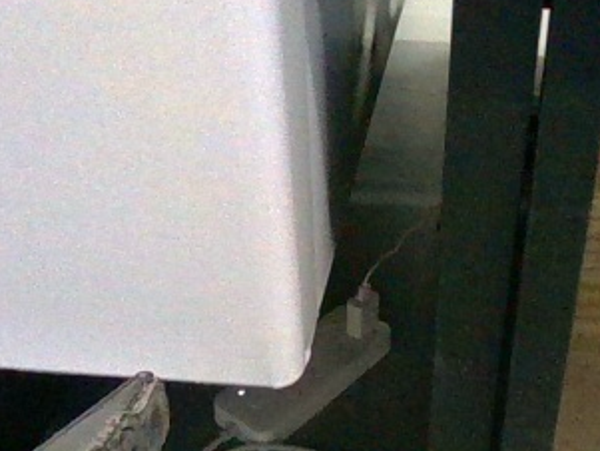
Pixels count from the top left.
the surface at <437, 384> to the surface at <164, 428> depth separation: 37.3 centimeters
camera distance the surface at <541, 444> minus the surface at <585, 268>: 7.4 centimeters
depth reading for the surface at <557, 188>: 38.5 centimeters
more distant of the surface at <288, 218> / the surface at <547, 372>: The surface at <547, 372>
